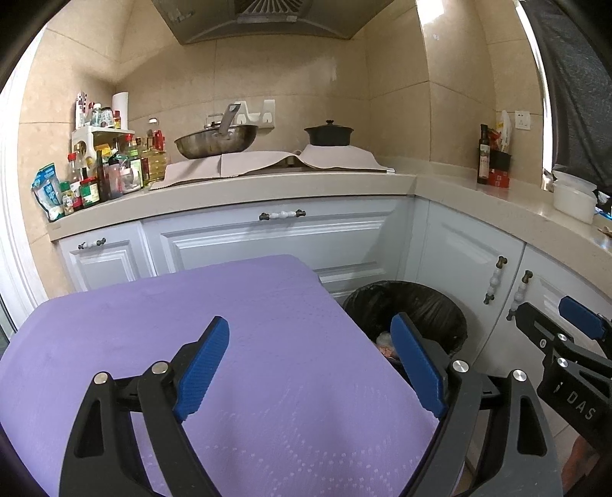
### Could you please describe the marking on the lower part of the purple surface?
Rows of small pale dots

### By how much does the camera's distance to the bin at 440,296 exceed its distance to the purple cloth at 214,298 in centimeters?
Approx. 11.4 cm

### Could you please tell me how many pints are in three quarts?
Six pints

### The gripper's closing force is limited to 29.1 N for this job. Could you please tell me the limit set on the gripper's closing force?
The gripper's closing force is limited to 29.1 N.

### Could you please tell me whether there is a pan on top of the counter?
Yes, there is a metal pan on the counter.

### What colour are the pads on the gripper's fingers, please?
Blue

